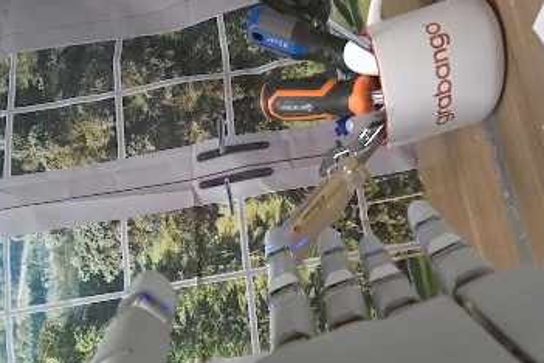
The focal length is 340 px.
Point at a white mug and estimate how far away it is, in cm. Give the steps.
Position in the image: (437, 45)
Edges: (375, 57), (499, 33)
Apparent size = sqrt((499 - 375)**2 + (57 - 33)**2) = 126 px
Real size ~ 8.6 cm
Depth = focal length * real size / apparent size = 340 * 8.6 / 126 = 23.2 cm
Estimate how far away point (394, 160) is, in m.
0.570
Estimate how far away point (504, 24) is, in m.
0.241
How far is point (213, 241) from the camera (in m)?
0.564
